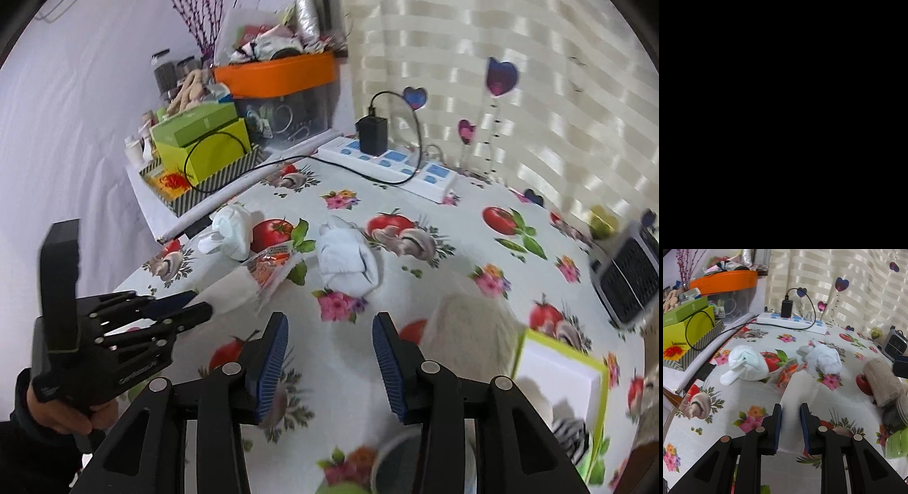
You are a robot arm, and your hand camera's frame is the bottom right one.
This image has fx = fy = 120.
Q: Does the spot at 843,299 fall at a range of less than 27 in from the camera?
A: yes
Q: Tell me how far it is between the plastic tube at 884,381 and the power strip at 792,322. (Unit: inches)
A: Straight line: 13.2 in.
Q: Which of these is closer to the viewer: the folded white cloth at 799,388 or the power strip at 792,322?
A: That's the folded white cloth.
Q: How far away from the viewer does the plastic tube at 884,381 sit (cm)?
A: About 17.3 cm.
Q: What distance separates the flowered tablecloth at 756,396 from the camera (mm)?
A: The depth is 187 mm.
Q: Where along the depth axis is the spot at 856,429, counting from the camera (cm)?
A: Roughly 15.4 cm from the viewpoint.
